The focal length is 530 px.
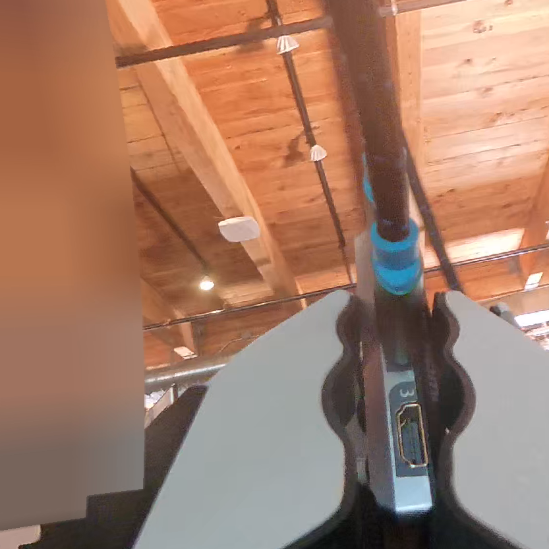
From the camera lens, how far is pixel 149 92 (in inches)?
116.70

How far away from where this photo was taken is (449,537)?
2.65 inches

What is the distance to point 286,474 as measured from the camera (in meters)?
0.08

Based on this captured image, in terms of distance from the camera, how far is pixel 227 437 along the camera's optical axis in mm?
85

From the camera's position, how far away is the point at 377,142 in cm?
8.9

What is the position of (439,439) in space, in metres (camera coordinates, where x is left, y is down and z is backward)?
(-0.035, 0.035, -0.105)

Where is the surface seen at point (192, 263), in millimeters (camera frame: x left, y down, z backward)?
(624, -68, -4845)

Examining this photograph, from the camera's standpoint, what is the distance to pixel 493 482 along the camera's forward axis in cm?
6.9

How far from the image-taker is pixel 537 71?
10.680 ft

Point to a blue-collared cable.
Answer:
(393,260)

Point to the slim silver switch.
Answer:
(400, 445)

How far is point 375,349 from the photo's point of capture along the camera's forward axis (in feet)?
0.39
